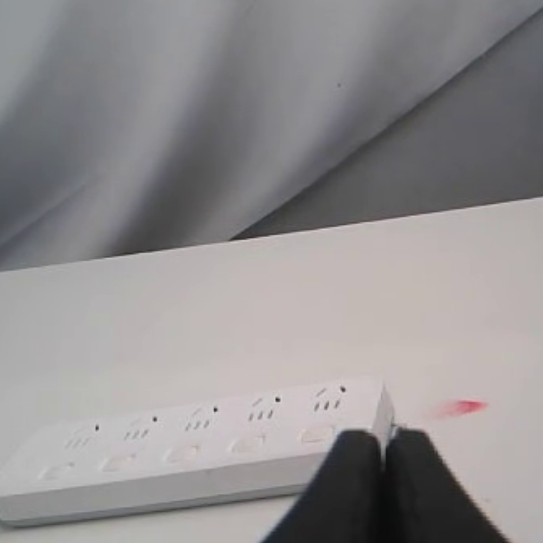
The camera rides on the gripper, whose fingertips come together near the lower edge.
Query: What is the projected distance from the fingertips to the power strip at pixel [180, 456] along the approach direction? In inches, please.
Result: 11.5 in.
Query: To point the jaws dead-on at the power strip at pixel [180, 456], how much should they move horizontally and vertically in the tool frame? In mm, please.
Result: Left 105 mm and down 163 mm.
